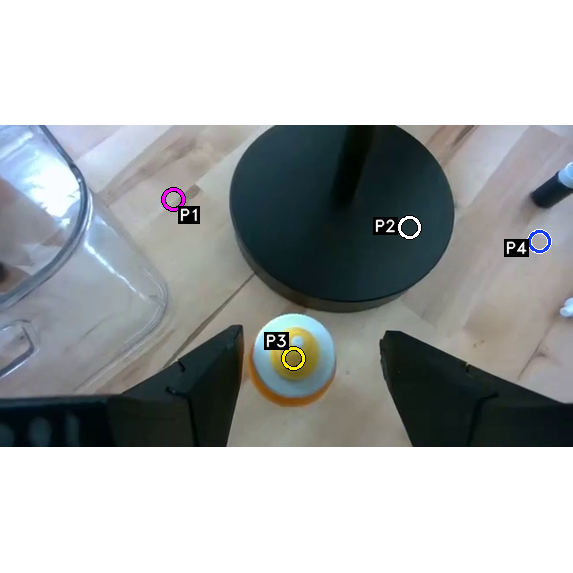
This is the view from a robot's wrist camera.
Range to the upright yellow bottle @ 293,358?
Around 8.4 cm.
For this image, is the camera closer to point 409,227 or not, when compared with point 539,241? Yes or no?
Yes.
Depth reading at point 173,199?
Around 22.1 cm.
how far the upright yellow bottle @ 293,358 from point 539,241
Around 23.6 cm.
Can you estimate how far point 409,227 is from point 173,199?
Around 17.2 cm.
